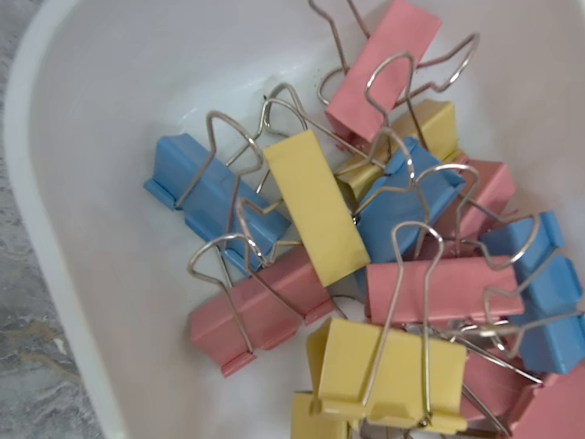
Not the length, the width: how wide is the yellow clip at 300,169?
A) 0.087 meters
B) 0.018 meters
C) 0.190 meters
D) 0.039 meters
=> B)
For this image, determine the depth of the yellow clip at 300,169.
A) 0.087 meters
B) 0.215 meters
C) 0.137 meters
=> C)
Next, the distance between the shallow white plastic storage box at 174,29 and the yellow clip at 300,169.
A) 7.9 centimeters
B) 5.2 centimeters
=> B)
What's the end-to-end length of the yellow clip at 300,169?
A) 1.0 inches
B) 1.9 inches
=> B)
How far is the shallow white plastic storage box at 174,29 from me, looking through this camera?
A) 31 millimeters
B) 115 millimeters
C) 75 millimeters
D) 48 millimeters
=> B)
